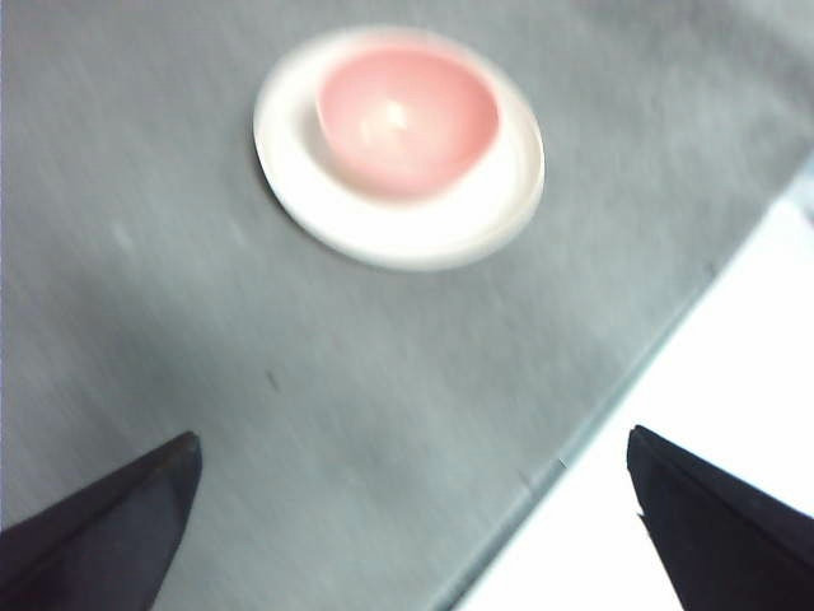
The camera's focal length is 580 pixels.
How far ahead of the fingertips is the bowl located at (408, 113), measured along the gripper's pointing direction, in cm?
35.1 cm
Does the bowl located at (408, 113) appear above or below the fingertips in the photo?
above
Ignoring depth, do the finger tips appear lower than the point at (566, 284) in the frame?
yes
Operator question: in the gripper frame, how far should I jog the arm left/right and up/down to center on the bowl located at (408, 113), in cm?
left by 0.7 cm / up by 5.4 cm
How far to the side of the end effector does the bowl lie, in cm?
left by 0.7 cm
